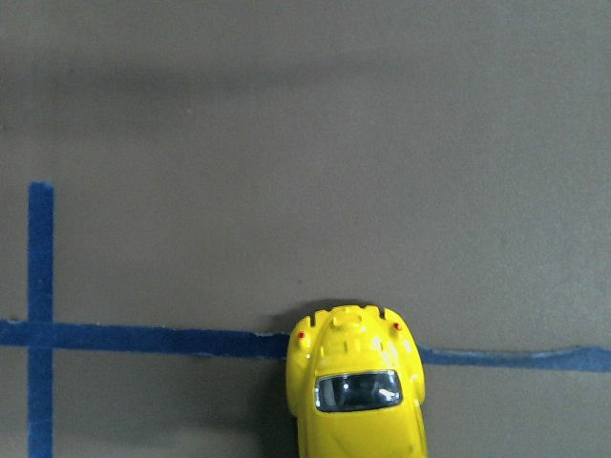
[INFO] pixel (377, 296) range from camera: 16.8 centimetres
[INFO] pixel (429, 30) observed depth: 16.5 centimetres
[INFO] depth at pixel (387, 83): 16.6 centimetres
